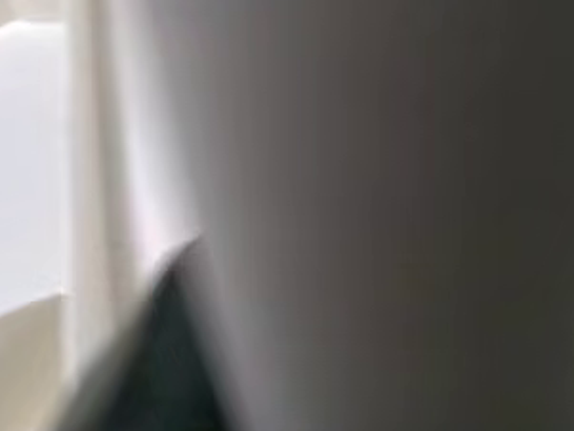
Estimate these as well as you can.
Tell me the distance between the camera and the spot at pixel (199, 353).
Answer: 7 cm
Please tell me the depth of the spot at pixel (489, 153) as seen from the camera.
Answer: 5 cm
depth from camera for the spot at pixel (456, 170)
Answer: 5 cm
